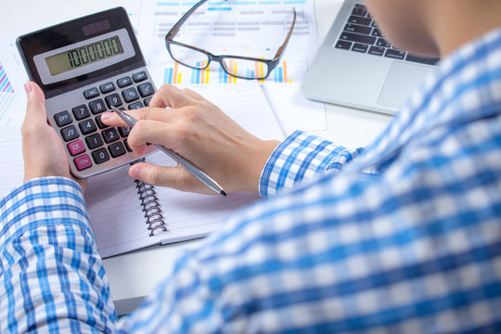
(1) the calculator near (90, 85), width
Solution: 10.6 cm.
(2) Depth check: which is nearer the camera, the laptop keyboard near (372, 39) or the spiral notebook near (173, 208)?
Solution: The spiral notebook.
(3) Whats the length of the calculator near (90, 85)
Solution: 15.3 cm.
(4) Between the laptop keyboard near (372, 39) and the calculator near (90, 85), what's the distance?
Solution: 31.8 cm.
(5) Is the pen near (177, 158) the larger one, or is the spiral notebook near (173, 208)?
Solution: The spiral notebook.
